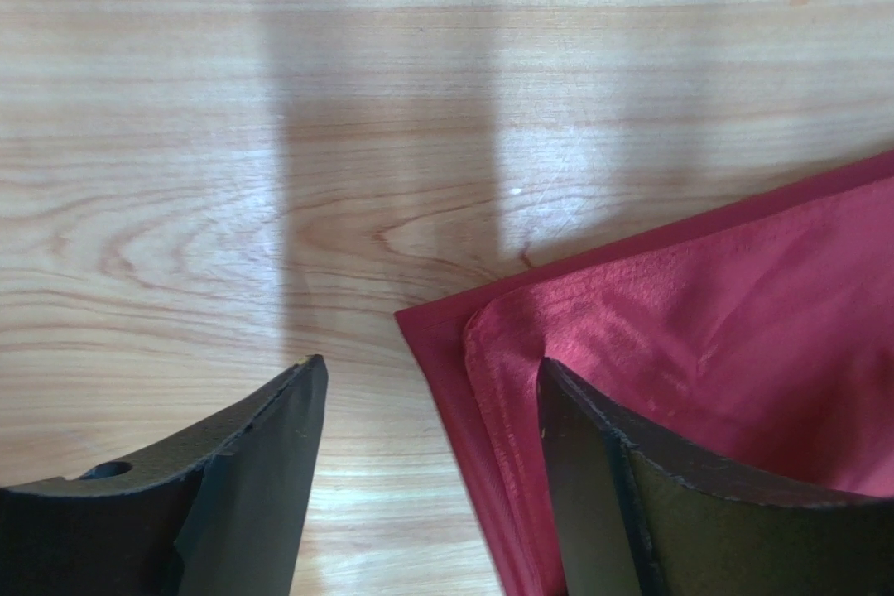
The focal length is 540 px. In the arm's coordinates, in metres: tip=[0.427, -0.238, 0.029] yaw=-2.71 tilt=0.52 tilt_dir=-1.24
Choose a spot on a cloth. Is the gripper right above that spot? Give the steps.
Cloth: pixel (752, 321)
Spot straight below the gripper: (429, 353)
Offset right in the picture ~ 0.099 m
Offset up in the picture ~ 0.009 m
Picture right, in the arm's axes = (cos(yaw), sin(yaw)) = (cos(-2.71), sin(-2.71)) = (-0.908, -0.418)
Picture up, in the arm's axes = (-sin(yaw), cos(yaw)) = (0.418, -0.908)
Move = offset right * picture right + offset up * picture up = 0.099 * (-0.908, -0.418) + 0.009 * (0.418, -0.908) = (-0.086, -0.050) m
Goal = tip + move = (0.427, -0.238) + (-0.086, -0.050) = (0.341, -0.288) m
Distance to move = sqrt((-0.086)**2 + (-0.050)**2) = 0.099 m
Lined up (within 0.02 m)? 0.099 >= 0.02, so no
